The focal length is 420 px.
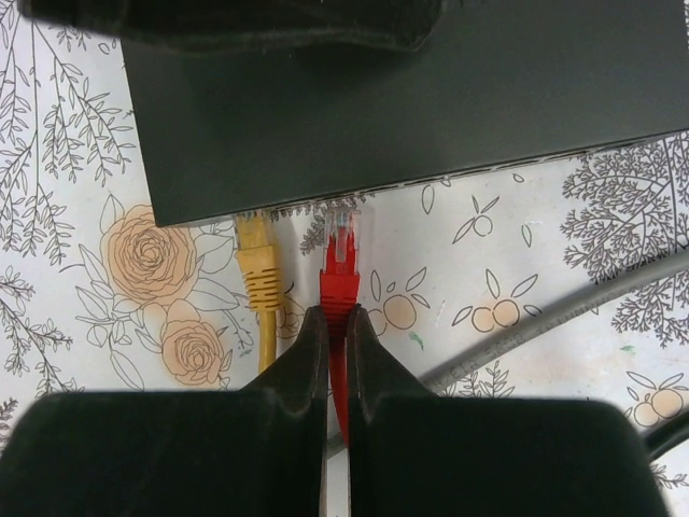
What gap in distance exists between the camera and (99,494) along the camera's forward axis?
0.030m

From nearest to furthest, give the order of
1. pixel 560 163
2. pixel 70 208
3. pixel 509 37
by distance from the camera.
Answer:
pixel 509 37 → pixel 560 163 → pixel 70 208

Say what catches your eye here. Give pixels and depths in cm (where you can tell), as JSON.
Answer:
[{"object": "yellow plug", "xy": [256, 269], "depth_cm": 14.0}, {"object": "red plug", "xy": [341, 264], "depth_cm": 14.2}, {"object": "grey cable", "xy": [539, 321]}]

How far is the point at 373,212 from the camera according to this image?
15.0 cm

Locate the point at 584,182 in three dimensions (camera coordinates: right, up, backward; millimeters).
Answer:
(79, 27, -139)

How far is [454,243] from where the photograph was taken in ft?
0.482

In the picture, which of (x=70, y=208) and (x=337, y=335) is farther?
(x=70, y=208)

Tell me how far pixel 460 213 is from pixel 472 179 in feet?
0.040

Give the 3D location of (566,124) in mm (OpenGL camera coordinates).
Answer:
(61, 38, -115)

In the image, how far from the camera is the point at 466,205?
0.145 m

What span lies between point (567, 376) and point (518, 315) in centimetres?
2.7

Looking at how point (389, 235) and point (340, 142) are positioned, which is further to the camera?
point (389, 235)

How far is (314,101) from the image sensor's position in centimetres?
12.4

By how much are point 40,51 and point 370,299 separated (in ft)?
0.526

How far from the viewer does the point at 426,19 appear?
0.321 feet

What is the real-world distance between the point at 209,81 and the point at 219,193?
3.4 cm

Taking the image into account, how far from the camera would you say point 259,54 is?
0.125m

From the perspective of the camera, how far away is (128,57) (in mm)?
132
